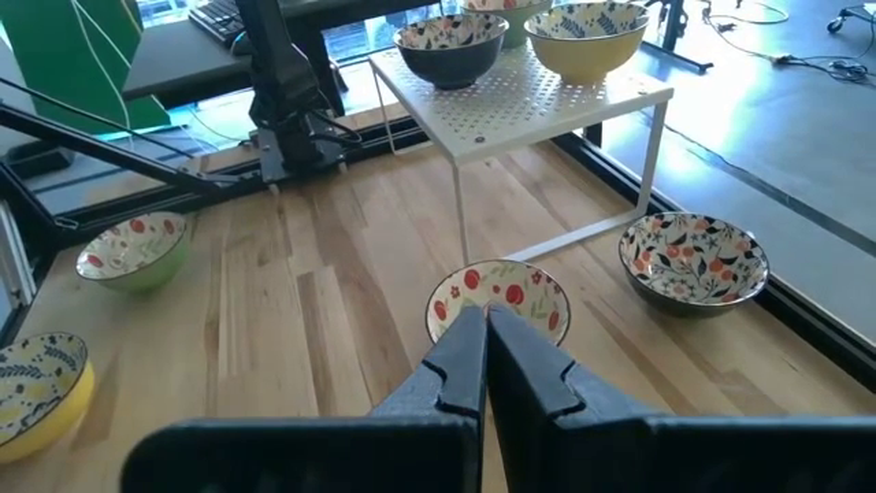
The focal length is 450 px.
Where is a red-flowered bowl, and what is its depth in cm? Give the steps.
Position in the image: (509, 282)
Edge pixels: (429, 300), (567, 303)
Apparent span = √((567 − 429)² + (303 − 300)²) = 138 px
Real span ≈ 12.1 cm
Distance from the camera = focal length × real span ÷ apparent span = 450 × 12.1 ÷ 138 = 39.5 cm
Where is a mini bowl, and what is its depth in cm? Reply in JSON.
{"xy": [138, 251], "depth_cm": 55.5}
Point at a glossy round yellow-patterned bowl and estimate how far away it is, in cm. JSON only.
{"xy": [47, 371], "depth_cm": 42.2}
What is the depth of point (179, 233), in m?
0.55
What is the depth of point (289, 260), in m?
0.55
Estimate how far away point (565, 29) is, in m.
0.48
